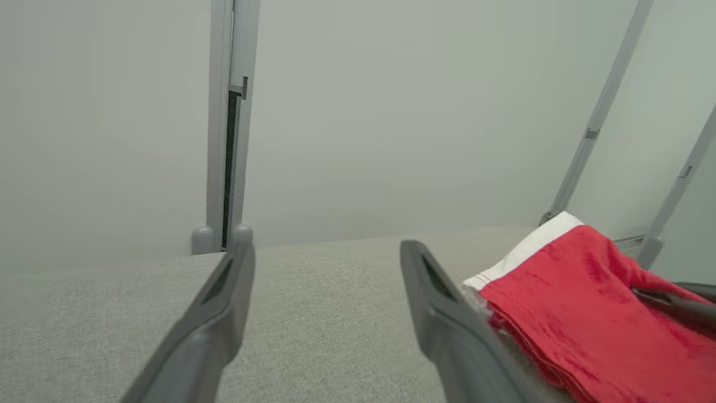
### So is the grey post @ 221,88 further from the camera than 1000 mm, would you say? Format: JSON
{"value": false}

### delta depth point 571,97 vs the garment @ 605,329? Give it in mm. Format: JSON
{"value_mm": 741}

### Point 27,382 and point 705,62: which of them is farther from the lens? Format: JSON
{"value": "point 705,62"}

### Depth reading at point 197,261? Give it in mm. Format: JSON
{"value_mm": 342}

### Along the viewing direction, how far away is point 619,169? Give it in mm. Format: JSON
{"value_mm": 1159}

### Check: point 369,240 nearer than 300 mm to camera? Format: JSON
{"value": false}

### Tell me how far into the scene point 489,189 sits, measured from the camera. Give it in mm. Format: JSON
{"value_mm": 992}

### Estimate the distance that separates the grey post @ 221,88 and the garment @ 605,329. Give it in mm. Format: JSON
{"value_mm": 564}

